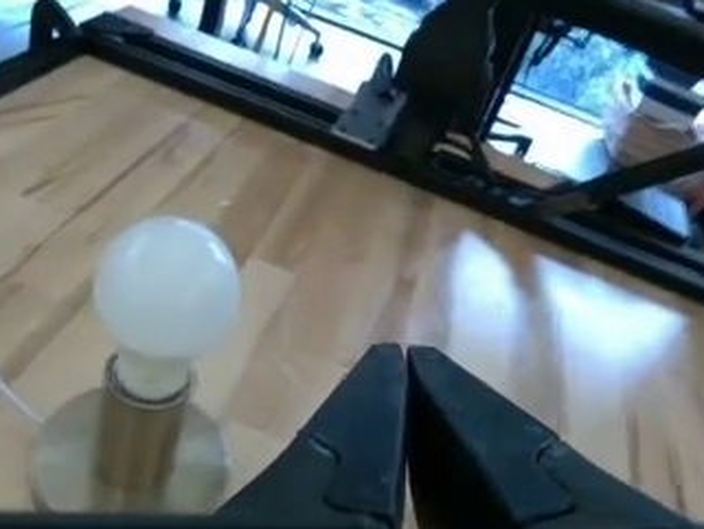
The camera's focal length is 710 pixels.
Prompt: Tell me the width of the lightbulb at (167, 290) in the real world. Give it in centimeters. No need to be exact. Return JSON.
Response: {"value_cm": 5}

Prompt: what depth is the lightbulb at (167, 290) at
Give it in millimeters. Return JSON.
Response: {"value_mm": 272}

